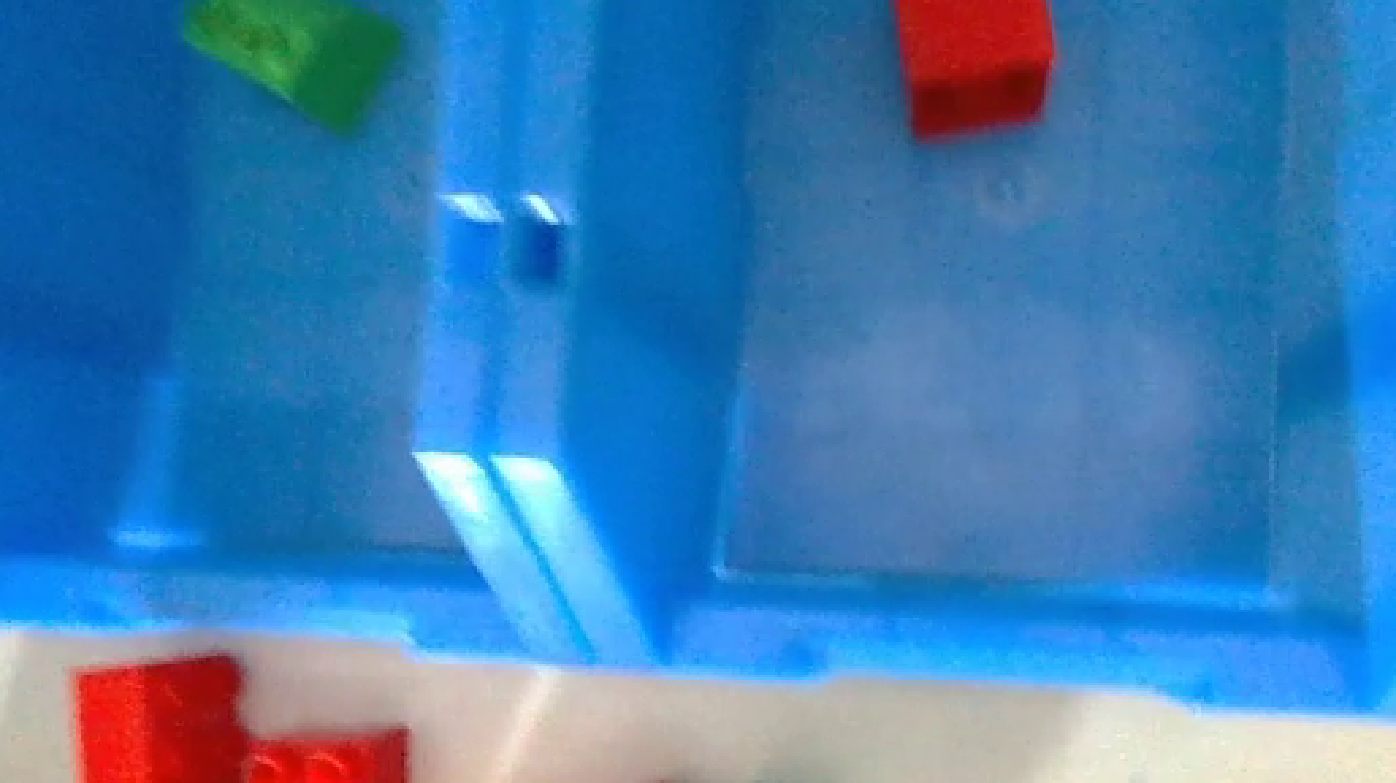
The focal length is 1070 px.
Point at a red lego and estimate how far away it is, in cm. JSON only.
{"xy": [971, 6], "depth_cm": 22.7}
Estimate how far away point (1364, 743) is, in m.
0.239
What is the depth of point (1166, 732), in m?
0.245
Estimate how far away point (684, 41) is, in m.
0.204
